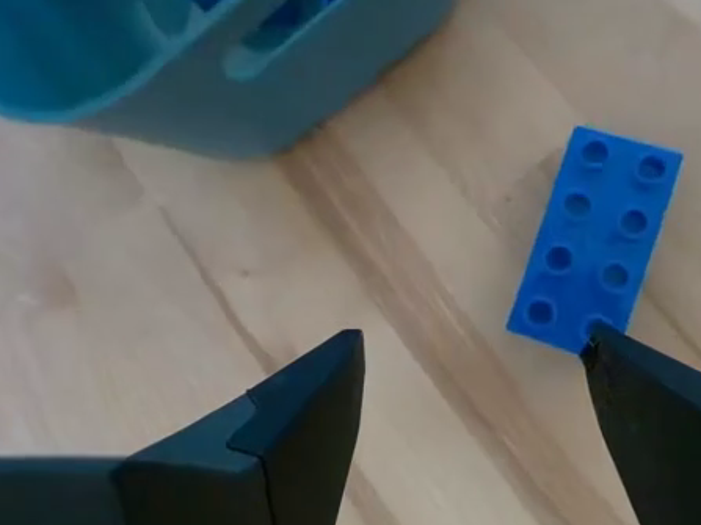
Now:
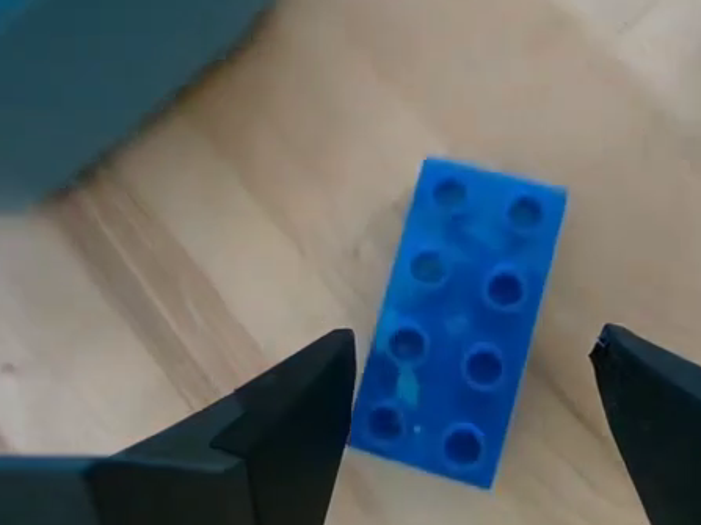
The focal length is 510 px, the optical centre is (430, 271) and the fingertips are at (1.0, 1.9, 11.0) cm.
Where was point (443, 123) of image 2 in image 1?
[582, 100]
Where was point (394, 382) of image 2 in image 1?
[548, 284]
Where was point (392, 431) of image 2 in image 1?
[546, 319]
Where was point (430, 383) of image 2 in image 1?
[574, 286]
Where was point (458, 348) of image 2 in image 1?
[596, 262]
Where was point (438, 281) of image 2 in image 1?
[584, 214]
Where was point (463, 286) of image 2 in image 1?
[602, 218]
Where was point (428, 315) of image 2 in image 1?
[576, 238]
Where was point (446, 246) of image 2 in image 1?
[591, 190]
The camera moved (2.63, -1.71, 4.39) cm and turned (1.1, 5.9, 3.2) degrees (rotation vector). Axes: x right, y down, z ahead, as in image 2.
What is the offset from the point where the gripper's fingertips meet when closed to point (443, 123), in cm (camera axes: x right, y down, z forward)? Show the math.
In image 1: (582, 100)
Lens distortion: small
Corrected for the turn = (582, 100) rotated by (-1.1, -5.9, -3.2) degrees = (516, 108)
Disparity in x = 516 - 443 = 73 px
Pixels from centre = 516 - 430 = 86 px
Depth = (focal length * move right - pixels from centre * move ahead) / disparity = (510 * 2.63 - 86 * 4.39) / 73 = (1341.3 - 377.54) / 73 = 963.76 / 73 = 13.2 cm
Right of the camera = (x - centre x) * depth / focal length = (443 - 430) * 13.2 / 510 = 0.3 cm
Down from the camera = (y - centre y) * depth / focal length = (123 - 271) * 13.2 / 510 = -3.8 cm
From the fingertips = (right, down, depth) - fingertips = (0.3, -3.8, 13.2) - (1.0, 1.9, 11.0) = (-0.7, -5.7, 2.2) cm
If I closed now, would that point be between the fingertips? no
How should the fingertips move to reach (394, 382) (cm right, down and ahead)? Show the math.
In image 1: (548, 284)
Lens distortion: small
Corrected for the turn = (548, 284) rotated by (-1.1, -5.9, -3.2) degrees = (495, 288)
Disparity in x = 495 - 394 = 101 px
Pixels from centre = 495 - 430 = 65 px
Depth = (focal length * move right - pixels from centre * move ahead) / disparity = (510 * 2.63 - 65 * 4.39) / 101 = (1341.3 - 285.35) / 101 = 1055.95 / 101 = 10.5 cm
Right of the camera = (x - centre x) * depth / focal length = (394 - 430) * 10.5 / 510 = -0.7 cm
Down from the camera = (y - centre y) * depth / focal length = (382 - 271) * 10.5 / 510 = 2.3 cm
From the fingertips = (right, down, depth) - fingertips = (-0.7, 2.3, 10.5) - (1.0, 1.9, 11.0) = (-1.7, 0.4, -0.5) cm
If I closed now, would that point be between the fingertips? yes
